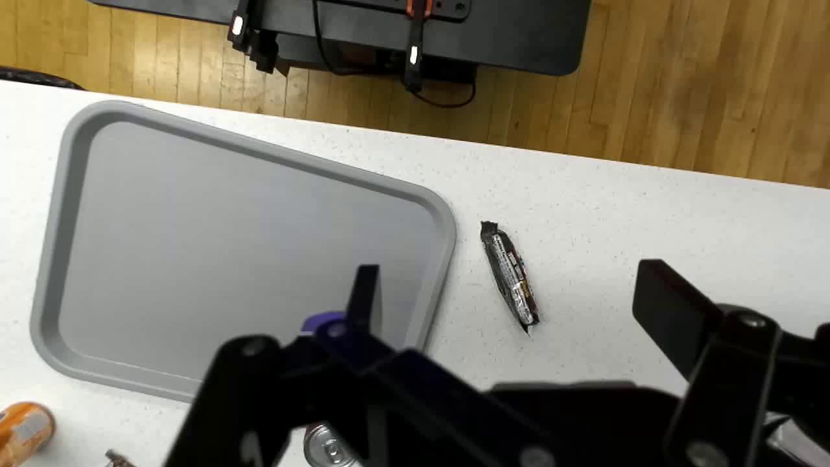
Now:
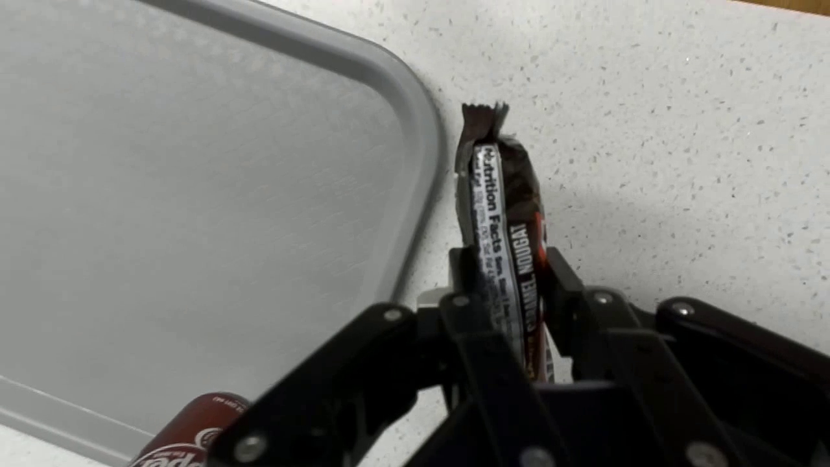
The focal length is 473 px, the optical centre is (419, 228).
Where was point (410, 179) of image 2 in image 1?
[441, 248]
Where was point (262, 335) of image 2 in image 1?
hidden
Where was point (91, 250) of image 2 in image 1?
[262, 300]
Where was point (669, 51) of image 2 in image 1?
[554, 179]
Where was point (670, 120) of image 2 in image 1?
[558, 210]
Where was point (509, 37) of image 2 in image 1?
[483, 176]
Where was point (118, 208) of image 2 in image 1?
[280, 275]
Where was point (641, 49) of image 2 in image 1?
[542, 179]
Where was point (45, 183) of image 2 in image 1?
[235, 265]
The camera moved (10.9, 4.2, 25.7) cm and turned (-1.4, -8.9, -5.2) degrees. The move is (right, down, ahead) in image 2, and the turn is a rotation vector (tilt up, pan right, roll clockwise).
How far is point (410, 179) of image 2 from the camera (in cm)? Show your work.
Match in image 1: (441, 248)
Lens distortion: small
With the camera's turn undone = (441, 248) rotated by (1.4, 8.9, 5.2) degrees = (514, 242)
Shift in x = 514 − 410 = 104 px
Pixels from centre = 514 − 419 = 95 px
Depth = (focal length × move right − pixels from centre × move ahead) / shift = (473 × 10.9 − 95 × 25.7) / 104 = (5155.7 − 2441.5) / 104 = 2714.2 / 104 = 26.1 cm
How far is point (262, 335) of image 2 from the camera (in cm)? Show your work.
Match in image 1: hidden, so can't triangulate
Depth by eye ≈ 29.8 cm
